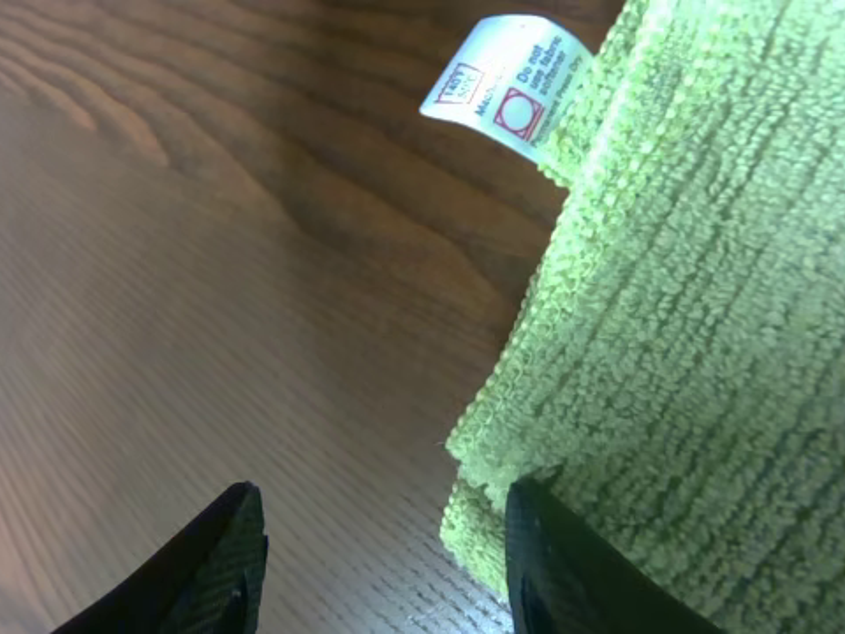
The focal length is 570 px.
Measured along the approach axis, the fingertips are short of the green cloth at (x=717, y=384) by 0.6 centimeters.
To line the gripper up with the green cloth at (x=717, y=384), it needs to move 5.4 centimeters right.
